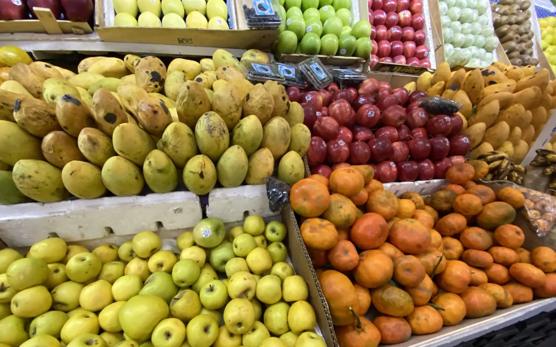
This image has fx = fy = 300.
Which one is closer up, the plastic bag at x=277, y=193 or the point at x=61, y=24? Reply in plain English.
The plastic bag at x=277, y=193.
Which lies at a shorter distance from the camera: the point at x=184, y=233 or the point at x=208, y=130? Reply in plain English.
The point at x=208, y=130, I think.
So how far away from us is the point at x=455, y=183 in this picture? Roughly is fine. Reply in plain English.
About 104 cm from the camera.
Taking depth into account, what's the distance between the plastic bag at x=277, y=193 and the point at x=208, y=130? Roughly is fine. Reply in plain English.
Around 23 cm, point to point.
